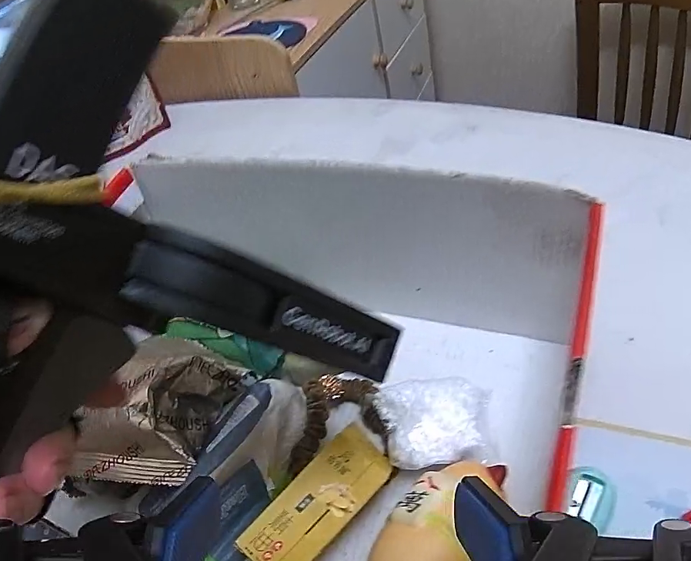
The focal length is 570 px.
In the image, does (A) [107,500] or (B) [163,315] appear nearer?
(B) [163,315]

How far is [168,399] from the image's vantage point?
0.830 feet

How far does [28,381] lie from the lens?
0.13m

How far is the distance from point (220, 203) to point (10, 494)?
23.0cm

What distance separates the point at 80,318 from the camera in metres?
0.14

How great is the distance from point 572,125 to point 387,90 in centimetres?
46.9

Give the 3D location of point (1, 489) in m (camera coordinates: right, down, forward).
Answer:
(-0.096, 0.055, 0.132)

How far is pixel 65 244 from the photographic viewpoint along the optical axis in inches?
4.58

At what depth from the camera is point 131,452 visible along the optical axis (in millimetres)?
248

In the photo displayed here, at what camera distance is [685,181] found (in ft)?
1.32

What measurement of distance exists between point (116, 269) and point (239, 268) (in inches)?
1.14

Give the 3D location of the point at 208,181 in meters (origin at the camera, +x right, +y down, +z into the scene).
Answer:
(-0.080, -0.059, 0.328)

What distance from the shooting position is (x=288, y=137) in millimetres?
531

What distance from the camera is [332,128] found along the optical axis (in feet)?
1.73

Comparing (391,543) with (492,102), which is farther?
(492,102)

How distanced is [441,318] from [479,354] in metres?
0.03

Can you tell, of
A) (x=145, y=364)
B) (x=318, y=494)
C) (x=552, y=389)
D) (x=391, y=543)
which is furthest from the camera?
(x=552, y=389)

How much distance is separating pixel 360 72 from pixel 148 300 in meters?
0.71

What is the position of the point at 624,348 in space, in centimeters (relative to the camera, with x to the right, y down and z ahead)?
(16.4, 3.7, 30.9)

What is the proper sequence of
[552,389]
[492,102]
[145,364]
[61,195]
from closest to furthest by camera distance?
[61,195]
[145,364]
[552,389]
[492,102]

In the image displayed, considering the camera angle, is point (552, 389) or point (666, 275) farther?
point (666, 275)

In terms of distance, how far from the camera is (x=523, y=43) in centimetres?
103.8
